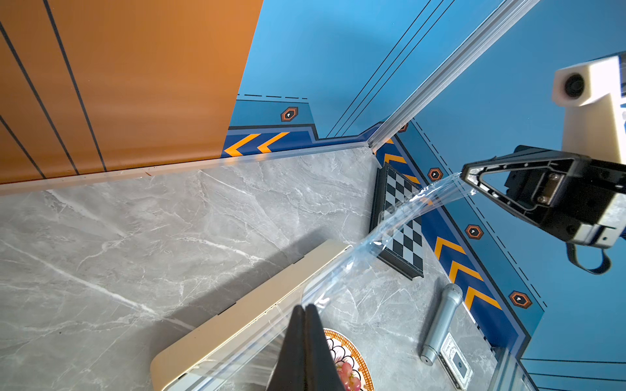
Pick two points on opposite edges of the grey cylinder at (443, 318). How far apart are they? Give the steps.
True size: about 22.1 cm
Edges: (427, 365), (456, 284)
Size in the image = sqrt((456 - 427)^2 + (365 - 284)^2) = 86 px
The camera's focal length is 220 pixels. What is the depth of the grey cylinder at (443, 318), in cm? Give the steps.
Distance from the camera = focal length * true size / size in the image = 220 * 22.1 / 86 = 56.5 cm
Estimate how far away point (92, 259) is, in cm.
31.2
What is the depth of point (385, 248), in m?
0.544
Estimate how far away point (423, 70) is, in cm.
61.1
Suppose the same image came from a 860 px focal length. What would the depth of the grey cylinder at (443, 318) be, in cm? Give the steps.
Distance from the camera = focal length * true size / size in the image = 860 * 22.1 / 86 = 221.0 cm
